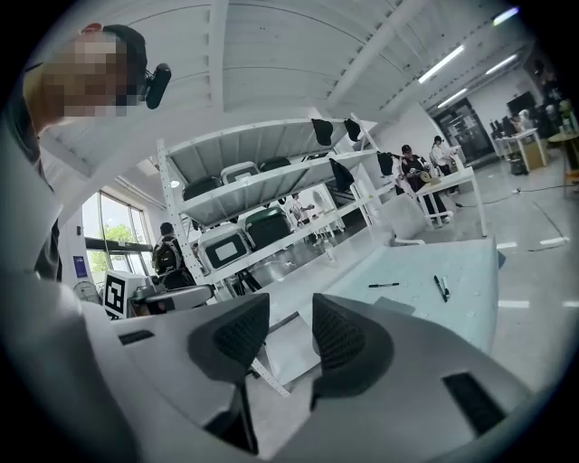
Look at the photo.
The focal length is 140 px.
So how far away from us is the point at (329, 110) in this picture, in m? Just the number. 2.12
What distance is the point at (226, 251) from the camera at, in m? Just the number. 0.81
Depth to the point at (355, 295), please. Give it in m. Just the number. 0.57
